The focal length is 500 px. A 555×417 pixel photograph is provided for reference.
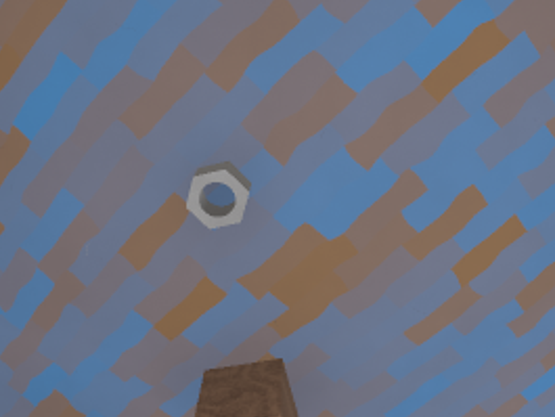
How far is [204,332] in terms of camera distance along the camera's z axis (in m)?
0.261

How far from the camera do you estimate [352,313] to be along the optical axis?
25.5cm

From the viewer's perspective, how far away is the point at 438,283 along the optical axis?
0.812ft

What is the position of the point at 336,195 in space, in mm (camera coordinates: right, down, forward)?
(27, -6, 231)

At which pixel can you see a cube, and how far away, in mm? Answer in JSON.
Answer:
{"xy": [241, 399], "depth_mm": 241}

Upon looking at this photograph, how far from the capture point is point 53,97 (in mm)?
215

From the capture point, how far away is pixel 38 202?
0.234 metres

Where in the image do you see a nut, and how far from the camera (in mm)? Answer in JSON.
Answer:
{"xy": [212, 210], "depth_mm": 227}

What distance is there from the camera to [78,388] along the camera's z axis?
28.0 cm

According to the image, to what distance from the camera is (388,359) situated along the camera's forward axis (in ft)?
0.872

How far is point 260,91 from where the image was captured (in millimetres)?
214
